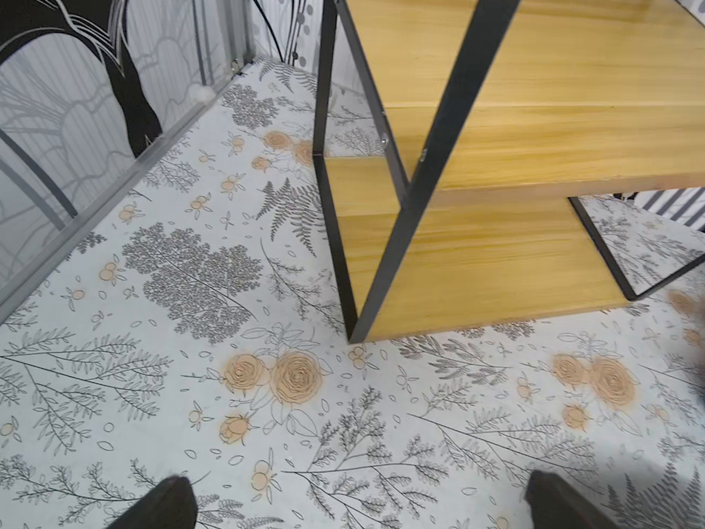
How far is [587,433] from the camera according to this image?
287 mm

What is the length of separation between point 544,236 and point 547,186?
0.235 meters

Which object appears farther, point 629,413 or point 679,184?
point 629,413

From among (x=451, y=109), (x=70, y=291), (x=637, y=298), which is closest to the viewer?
(x=451, y=109)

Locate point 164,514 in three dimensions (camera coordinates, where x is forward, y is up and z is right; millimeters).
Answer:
(84, -56, -45)

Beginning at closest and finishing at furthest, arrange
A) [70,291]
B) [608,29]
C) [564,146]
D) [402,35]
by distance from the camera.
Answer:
1. [564,146]
2. [402,35]
3. [608,29]
4. [70,291]

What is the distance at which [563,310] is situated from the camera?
0.338m

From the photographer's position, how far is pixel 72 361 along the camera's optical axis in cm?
26.0

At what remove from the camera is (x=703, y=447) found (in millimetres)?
295

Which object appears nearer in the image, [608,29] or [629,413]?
[608,29]

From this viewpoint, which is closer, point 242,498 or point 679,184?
point 679,184

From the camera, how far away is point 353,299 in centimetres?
30.7

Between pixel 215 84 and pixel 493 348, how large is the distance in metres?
0.470

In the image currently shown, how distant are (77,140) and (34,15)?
0.310ft

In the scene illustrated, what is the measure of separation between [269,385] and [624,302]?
0.343m

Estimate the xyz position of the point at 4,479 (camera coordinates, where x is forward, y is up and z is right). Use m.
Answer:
(0.219, -0.126, -0.218)

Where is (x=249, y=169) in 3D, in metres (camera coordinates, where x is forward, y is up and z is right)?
(0.380, 0.091, -0.106)

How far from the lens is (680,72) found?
0.242 metres

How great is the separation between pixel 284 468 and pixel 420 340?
14.3 centimetres

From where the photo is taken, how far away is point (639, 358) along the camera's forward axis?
331 mm

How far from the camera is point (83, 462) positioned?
22.9 centimetres

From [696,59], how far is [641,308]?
21.1cm

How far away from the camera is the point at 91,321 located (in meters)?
0.277
